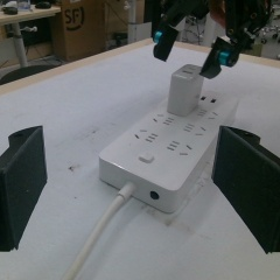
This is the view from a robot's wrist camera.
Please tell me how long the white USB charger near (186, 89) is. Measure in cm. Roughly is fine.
6 cm
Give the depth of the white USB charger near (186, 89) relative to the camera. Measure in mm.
292 mm
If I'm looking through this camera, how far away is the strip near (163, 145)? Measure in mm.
265 mm
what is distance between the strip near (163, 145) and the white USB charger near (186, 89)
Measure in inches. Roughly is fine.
3 in
